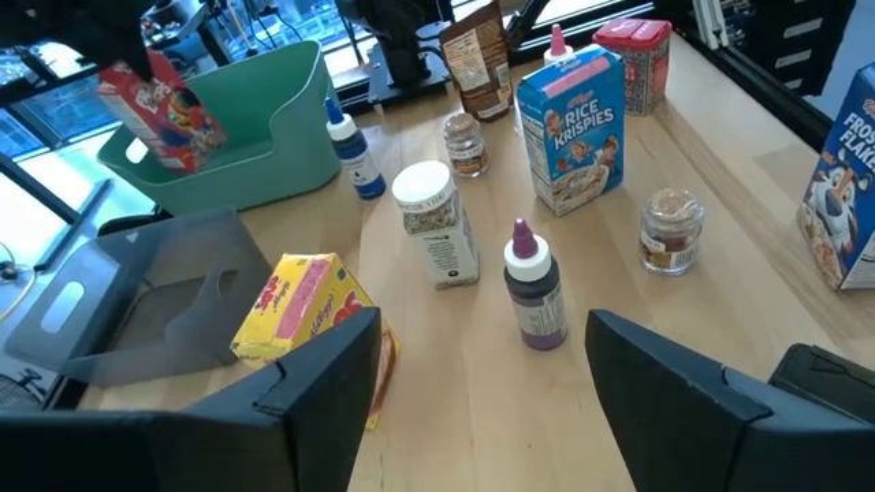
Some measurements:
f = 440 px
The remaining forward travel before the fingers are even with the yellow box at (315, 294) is 14.4 centimeters.
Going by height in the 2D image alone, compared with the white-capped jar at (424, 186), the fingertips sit lower.
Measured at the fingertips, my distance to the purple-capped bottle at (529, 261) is 16.4 centimeters.
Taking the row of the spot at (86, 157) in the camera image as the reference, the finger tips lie below it.
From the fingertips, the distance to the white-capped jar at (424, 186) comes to 22.7 centimeters.
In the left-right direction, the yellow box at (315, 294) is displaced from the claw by 8.6 centimeters left.
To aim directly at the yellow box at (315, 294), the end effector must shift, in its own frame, down.
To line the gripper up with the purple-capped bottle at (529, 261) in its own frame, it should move 4.3 centimeters right and 4.2 centimeters down.
